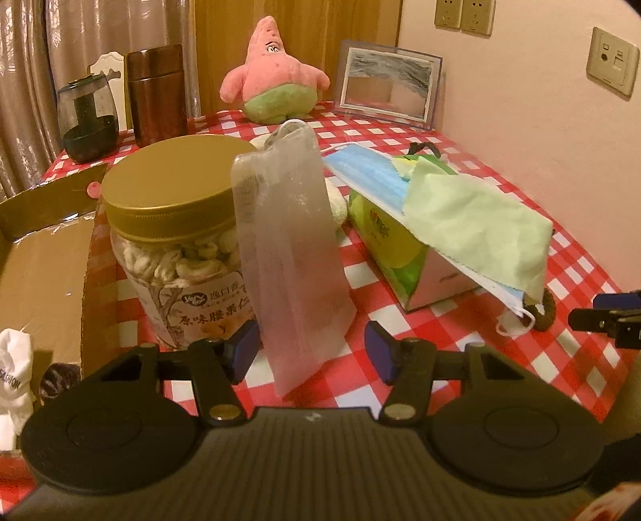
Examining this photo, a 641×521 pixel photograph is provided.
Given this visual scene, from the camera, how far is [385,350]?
0.107 meters

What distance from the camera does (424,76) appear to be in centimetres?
51.8

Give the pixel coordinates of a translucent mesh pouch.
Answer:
(289, 256)

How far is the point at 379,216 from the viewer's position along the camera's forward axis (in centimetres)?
24.8

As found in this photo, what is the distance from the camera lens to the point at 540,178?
0.385 m

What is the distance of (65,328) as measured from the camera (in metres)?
0.197

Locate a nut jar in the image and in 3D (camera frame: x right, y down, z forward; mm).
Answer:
(176, 240), at (-62, -6, 126)

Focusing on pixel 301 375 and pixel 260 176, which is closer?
pixel 260 176

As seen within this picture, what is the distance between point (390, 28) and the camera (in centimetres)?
59.6

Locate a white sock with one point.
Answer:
(14, 360)

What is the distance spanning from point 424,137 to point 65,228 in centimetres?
65.0

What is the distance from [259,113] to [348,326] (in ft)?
1.500

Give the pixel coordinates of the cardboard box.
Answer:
[43,256]

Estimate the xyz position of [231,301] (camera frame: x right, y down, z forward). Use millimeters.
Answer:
(-46, 27, 165)

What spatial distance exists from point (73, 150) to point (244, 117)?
0.369 meters

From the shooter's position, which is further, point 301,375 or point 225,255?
point 301,375

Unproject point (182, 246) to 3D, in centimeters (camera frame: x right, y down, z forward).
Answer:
(-6.3, -0.3, 13.5)

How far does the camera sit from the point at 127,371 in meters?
0.077

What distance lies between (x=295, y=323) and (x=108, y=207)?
122 mm

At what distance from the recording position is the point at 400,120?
0.577 metres

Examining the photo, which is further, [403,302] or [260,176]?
[403,302]
